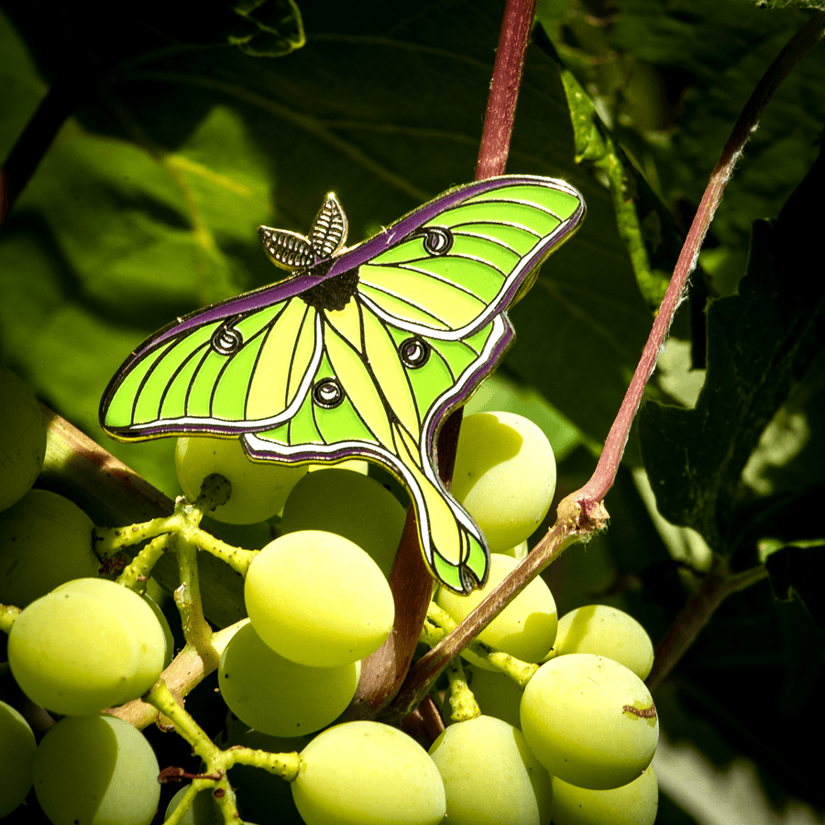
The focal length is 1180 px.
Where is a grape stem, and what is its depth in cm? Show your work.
Position in the image: (179, 677)
Endpoints: (124, 720), (248, 621)
Apparent size = √((248 − 124)² + (720 − 621)²) = 159 px
Actual size ≈ 1.7 cm
Depth = focal length × actual size / apparent size = 1180 × 1.7 / 159 = 12.6 cm
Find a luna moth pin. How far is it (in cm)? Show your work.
Position in the image: (360, 347)
Endpoints: (122, 439), (584, 212)
Apparent size = √((584 − 122)² + (439 − 212)²) = 515 px
Actual size ≈ 5.6 cm
Depth = focal length × actual size / apparent size = 1180 × 5.6 / 515 = 12.8 cm
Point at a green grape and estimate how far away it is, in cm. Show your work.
Position in the image: (85, 647)
Endpoints: (8, 660), (162, 634)
Apparent size = √((162 − 8)² + (660 − 634)²) = 156 px
Actual size ≈ 1.5 cm
Depth = focal length × actual size / apparent size = 1180 × 1.5 / 156 = 11.3 cm
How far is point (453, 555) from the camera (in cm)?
12.1
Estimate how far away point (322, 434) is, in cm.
12.6
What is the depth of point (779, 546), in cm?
18.3
